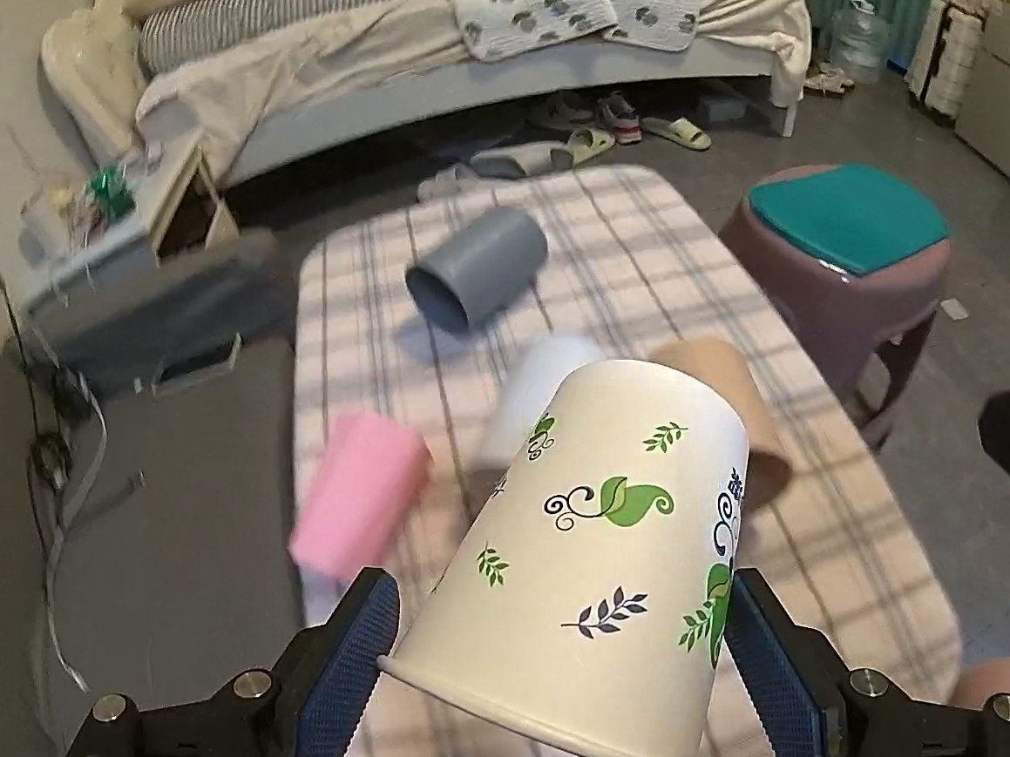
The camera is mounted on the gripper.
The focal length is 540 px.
What's the end-to-end length of the grey cup at x=479, y=271? Round it.
Answer:
12 centimeters
Tell me how far it is between the white leaf-printed paper cup at x=571, y=625 and the pink cup at x=372, y=471. Round it.
Answer:
23 centimeters
How far would I have to move to get from the tan cup at x=707, y=357 to the grey cup at x=479, y=271 in a straight line? Round it.
Answer:
18 centimeters
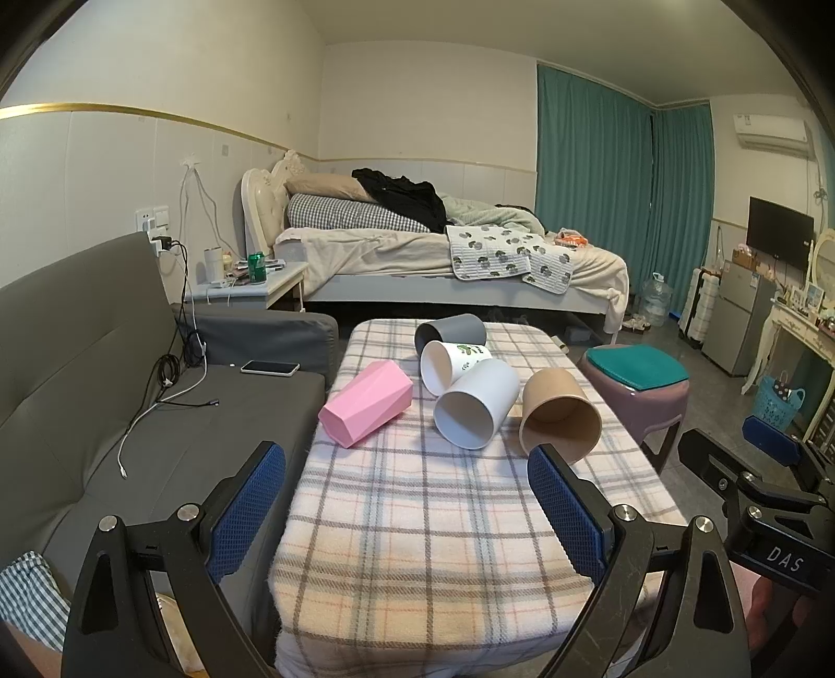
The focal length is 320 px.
What's the end-to-end length of the plain white cup at x=470, y=410? Round it.
Answer:
11 centimeters
Tell me how far it is between the phone at x=256, y=365 and the plain white cup at x=470, y=410. Round it.
Answer:
71 centimeters
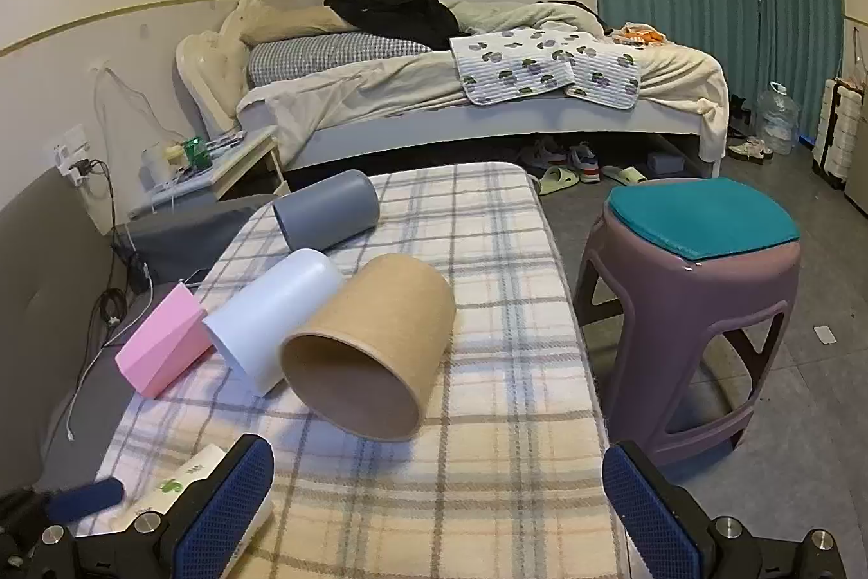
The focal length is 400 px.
Tell me how far it is between the stool at x=695, y=260 and the teal cushion at x=695, y=219. Round it.
Answer:
9 centimeters
